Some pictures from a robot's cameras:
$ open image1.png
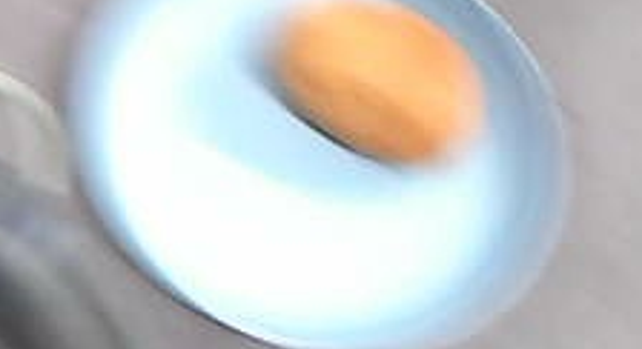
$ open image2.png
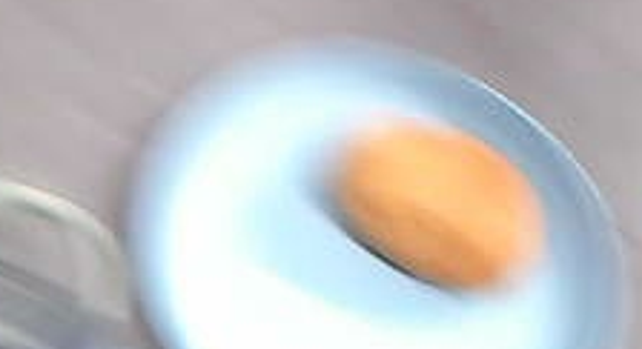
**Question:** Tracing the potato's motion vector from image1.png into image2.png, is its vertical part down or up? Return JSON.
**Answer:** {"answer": "down"}

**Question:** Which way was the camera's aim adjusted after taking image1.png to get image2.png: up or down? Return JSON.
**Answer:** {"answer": "up"}

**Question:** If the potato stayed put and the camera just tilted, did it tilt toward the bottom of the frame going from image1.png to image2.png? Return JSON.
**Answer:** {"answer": "no"}

